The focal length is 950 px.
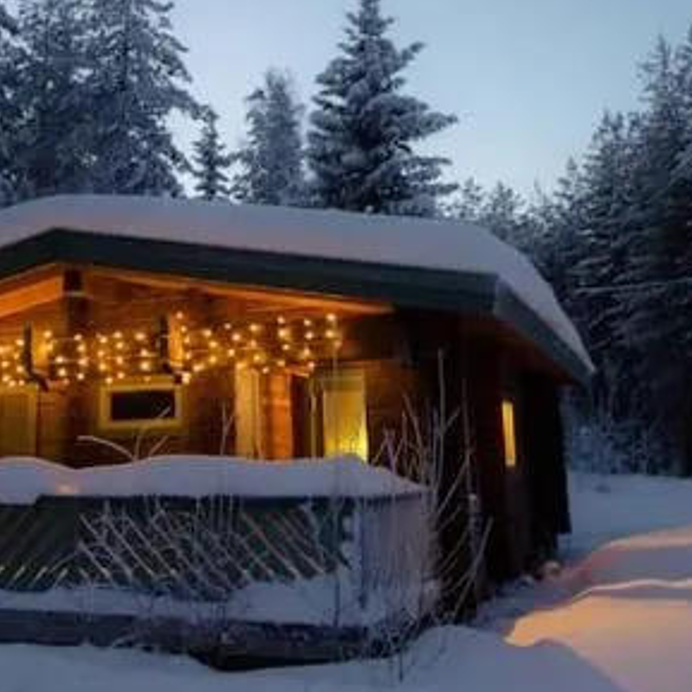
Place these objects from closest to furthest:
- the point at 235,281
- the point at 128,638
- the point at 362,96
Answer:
1. the point at 128,638
2. the point at 235,281
3. the point at 362,96

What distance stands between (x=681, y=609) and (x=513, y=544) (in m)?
4.91

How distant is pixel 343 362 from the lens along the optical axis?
1037cm

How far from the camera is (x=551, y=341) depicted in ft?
38.4

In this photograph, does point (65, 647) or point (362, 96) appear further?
point (362, 96)

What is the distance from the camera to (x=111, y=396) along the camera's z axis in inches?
459

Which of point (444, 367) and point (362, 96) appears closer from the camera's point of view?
point (444, 367)

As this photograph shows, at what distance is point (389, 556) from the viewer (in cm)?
723

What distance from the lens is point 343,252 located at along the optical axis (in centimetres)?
880

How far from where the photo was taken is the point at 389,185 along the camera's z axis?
2521cm

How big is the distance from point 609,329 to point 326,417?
30.4m

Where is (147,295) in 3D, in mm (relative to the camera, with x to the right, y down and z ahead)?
(-2360, -599, 11245)

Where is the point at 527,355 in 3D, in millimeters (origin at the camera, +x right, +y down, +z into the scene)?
(2596, 109, 13863)

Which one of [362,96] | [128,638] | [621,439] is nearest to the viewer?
[128,638]

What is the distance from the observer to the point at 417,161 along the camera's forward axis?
25.4 meters

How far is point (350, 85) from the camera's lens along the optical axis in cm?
2579

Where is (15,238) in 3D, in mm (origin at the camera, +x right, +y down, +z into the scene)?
(-3516, -1138, 9941)

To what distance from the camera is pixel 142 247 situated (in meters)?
9.60

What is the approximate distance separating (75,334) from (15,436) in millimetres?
1789

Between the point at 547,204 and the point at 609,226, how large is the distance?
432 inches

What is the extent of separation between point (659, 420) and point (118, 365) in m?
28.3

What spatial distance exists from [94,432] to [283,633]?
550 cm

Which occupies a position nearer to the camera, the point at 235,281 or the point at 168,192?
the point at 235,281
